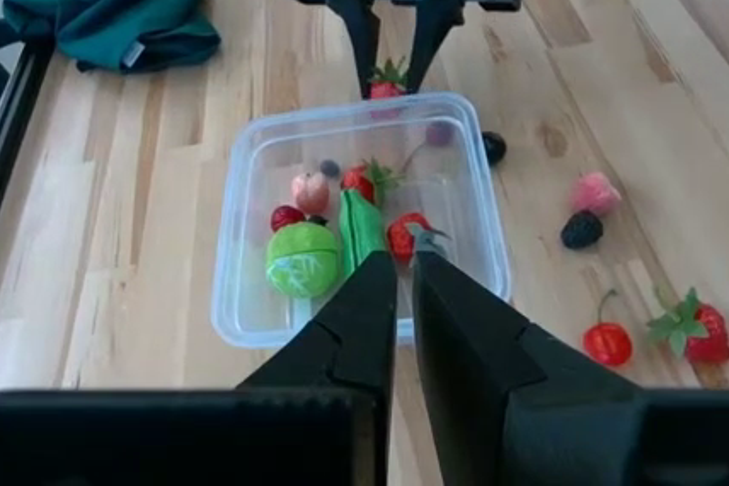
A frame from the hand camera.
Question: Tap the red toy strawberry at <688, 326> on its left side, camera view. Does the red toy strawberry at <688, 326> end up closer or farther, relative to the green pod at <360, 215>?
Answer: farther

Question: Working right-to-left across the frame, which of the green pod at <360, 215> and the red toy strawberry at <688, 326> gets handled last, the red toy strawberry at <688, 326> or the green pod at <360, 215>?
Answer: the green pod

